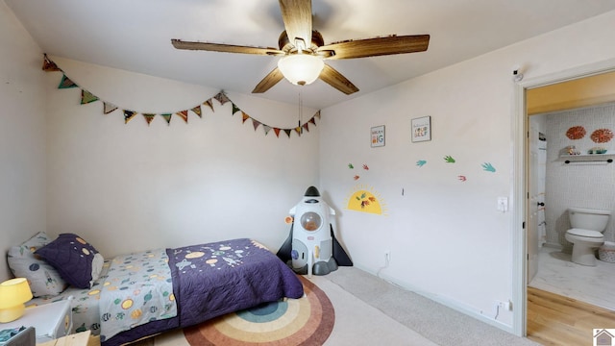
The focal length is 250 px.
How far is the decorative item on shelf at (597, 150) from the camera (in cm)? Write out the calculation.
Edges: (588, 150), (607, 150)
Real size ≈ 29.6 cm
Apparent size = 607 − 588 = 19 px
Distance from the camera = focal length × real size / apparent size = 250 × 29.6 / 19 = 389.5 cm
